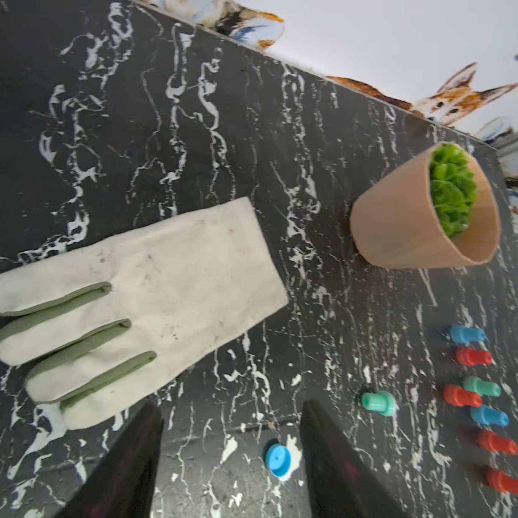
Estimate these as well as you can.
### Answer up or down. In the frame, which way is the glove from the blue cap at (279,461)?
up

### If the robot picked up the blue cap at (279,461), would it need to carry it left or right to reach the glove?
left

